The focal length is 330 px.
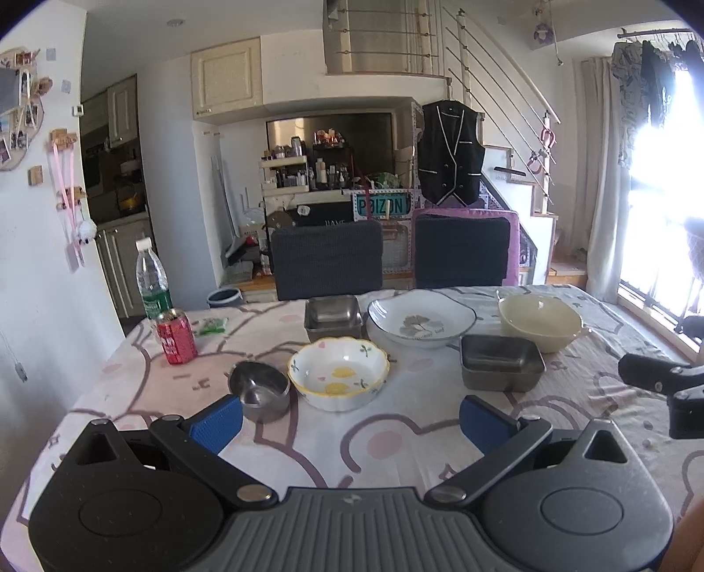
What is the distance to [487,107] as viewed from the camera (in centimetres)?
179.7

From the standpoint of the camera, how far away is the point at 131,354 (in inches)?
23.80

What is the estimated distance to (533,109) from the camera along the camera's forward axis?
5.899ft

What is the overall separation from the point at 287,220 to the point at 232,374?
75.61 inches

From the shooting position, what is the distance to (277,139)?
7.366 ft

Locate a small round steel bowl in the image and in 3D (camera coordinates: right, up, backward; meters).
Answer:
(260, 390), at (-0.143, -0.108, -0.501)

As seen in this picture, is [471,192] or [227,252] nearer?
[471,192]

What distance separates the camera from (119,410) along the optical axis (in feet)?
1.478

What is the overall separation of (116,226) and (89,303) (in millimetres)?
1466

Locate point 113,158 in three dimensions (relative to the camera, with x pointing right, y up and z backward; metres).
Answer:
(-1.919, 1.318, -1.894)

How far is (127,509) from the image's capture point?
4.7 cm

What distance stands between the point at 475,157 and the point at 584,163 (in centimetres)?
156.4

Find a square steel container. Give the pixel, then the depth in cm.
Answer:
(333,317), 69.9 cm

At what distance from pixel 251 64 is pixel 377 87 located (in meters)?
0.828

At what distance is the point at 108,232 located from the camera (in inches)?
79.28

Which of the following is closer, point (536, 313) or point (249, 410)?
point (249, 410)

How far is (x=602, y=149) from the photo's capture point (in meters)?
1.977

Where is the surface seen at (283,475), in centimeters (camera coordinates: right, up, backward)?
(-8.1, -18.6, -36.0)
